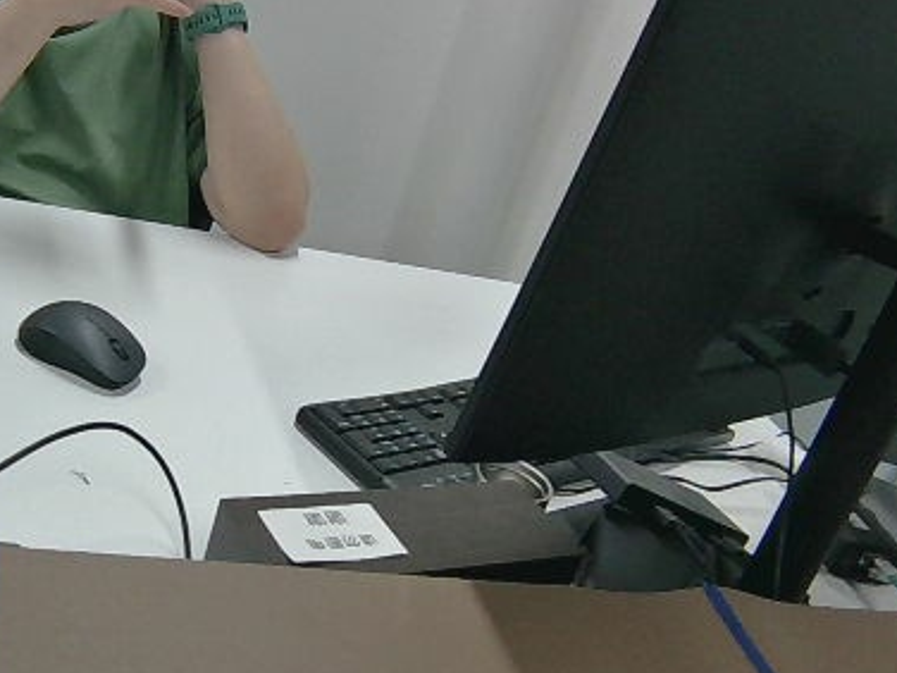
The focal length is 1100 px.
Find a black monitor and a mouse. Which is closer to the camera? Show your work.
Black monitor: at (821, 84), depth ≈ 58.7 cm
Mouse: at (79, 340), depth ≈ 86.0 cm
Depths: 58.7 < 86.0
Answer: black monitor
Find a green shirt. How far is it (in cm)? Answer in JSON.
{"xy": [101, 125], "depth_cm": 119.0}
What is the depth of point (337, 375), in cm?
97.9
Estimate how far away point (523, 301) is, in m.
0.571
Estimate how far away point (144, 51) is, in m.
1.207
